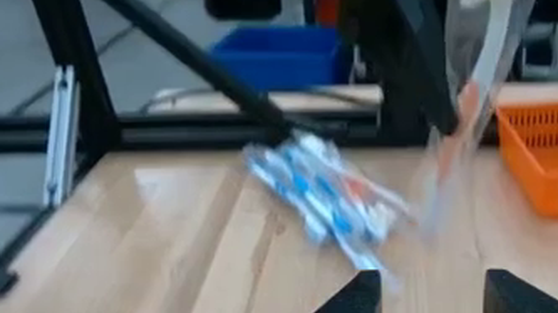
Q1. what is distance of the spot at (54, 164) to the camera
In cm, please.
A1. 62.2 centimeters.

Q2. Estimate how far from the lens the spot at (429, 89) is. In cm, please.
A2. 19.7 centimeters.

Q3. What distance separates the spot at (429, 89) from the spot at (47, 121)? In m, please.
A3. 0.642 meters.

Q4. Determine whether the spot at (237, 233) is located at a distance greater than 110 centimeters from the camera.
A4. Nope.

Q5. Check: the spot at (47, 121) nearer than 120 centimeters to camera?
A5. Yep.

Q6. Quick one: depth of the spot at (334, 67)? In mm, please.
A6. 2232 millimeters.

